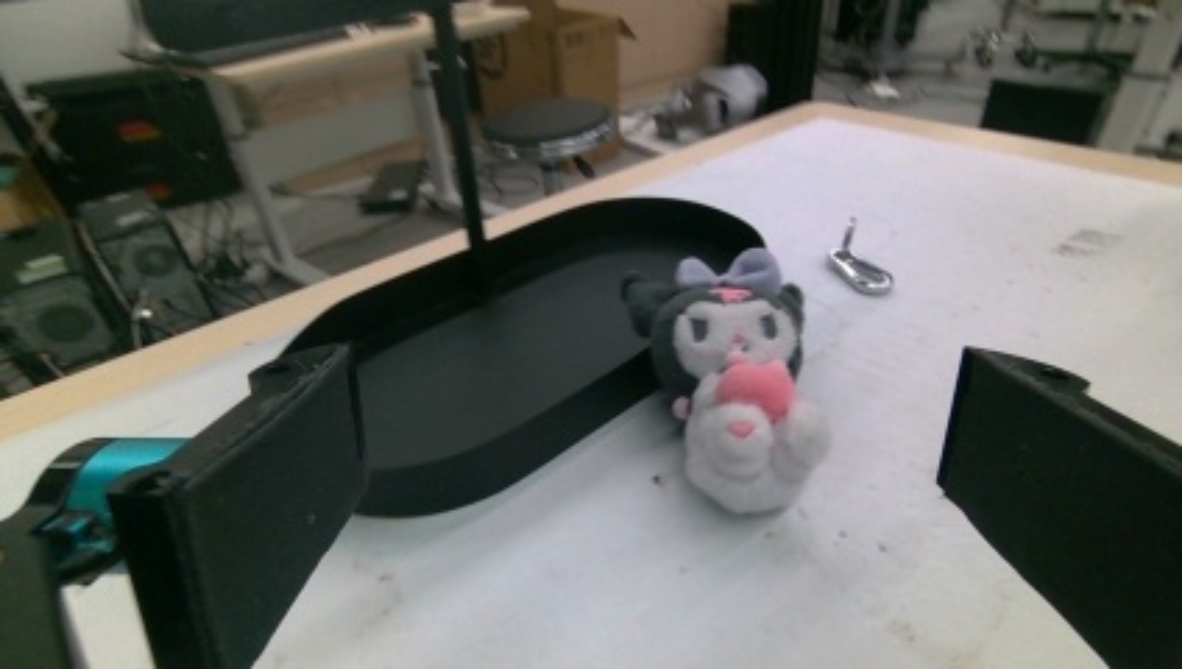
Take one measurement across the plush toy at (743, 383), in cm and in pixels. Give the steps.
Actual span ≈ 11.5 cm
Edge pixels: (701, 264), (787, 505)
Span in pixels = √((787 - 701)² + (505 - 264)²) = 256 px
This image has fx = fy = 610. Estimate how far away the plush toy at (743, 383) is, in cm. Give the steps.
Depth = focal length · actual span / span in pixels = 610 · 11.5 / 256 = 27.4 cm
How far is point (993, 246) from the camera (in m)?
0.40
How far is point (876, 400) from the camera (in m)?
0.29
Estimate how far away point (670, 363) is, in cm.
25.7
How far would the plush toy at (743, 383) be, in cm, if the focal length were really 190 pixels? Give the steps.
Depth = focal length · actual span / span in pixels = 190 · 11.5 / 256 = 8.5 cm
